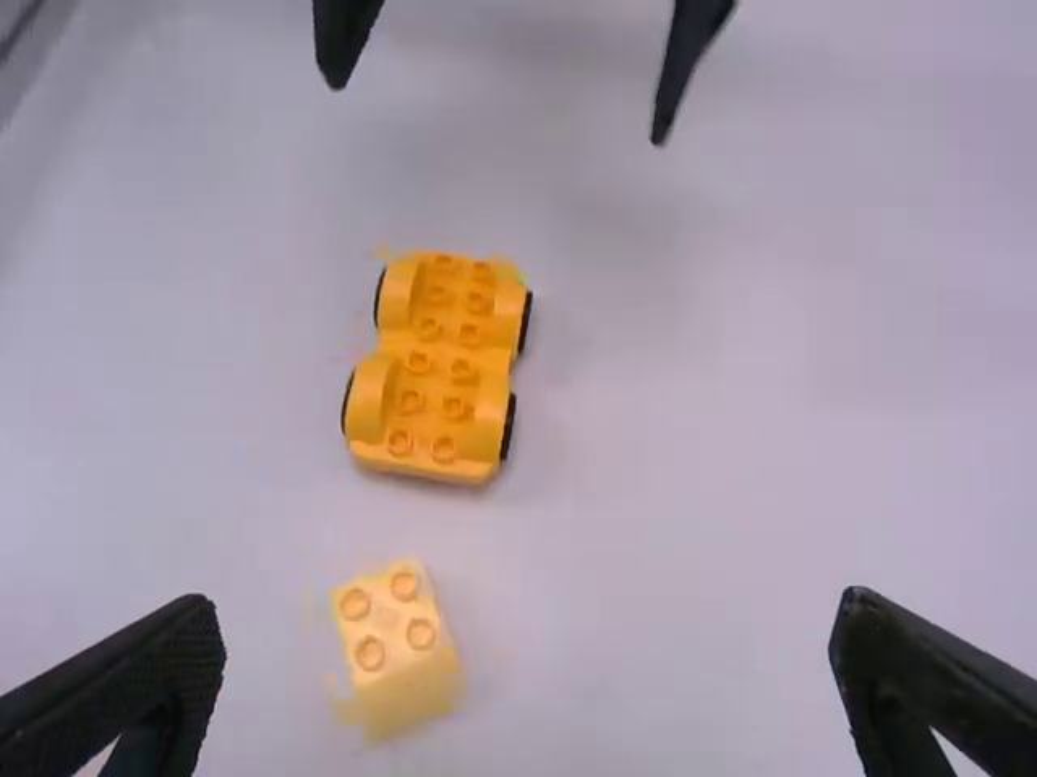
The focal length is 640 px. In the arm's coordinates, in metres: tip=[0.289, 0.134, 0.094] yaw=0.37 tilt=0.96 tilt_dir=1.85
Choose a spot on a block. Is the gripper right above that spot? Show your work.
Block: pixel (397, 649)
Spot straight below the gripper: (476, 690)
Gap right in the image ≈ -0.026 m
Gap up in the image ≈ 0.010 m
Image right, in the arm's axes = (cos(yaw), sin(yaw)) = (cos(0.37), sin(0.37)) = (0.932, 0.362)
Image up, in the arm's axes = (-sin(yaw), cos(yaw)) = (-0.362, 0.932)
Move = gap right × image right + gap up × image up = -0.026 × (0.932, 0.362) + 0.010 × (-0.362, 0.932) = (-0.028, 0.000) m
Target = tip + move = (0.289, 0.134) + (-0.028, 0.000) = (0.261, 0.134) m
Length of the move = √((-0.028)² + 0.000²) = 0.028 m
Lined up (within 0.02 m)? 0.028 ≥ 0.02, so no
